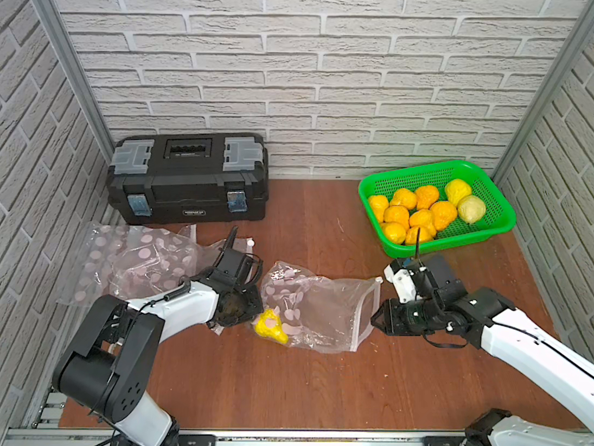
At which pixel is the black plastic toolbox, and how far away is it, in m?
(191, 177), 0.992 m
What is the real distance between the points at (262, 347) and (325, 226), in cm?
38.9
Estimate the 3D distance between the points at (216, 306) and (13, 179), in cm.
48.8
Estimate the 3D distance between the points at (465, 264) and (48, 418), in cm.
103.5
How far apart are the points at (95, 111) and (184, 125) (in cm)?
23.3
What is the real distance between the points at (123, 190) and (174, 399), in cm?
50.8
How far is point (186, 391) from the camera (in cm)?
83.5
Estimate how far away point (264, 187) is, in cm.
103.8
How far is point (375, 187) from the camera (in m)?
1.124
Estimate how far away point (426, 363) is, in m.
0.876
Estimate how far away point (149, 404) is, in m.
0.576
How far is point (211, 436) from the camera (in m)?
0.777
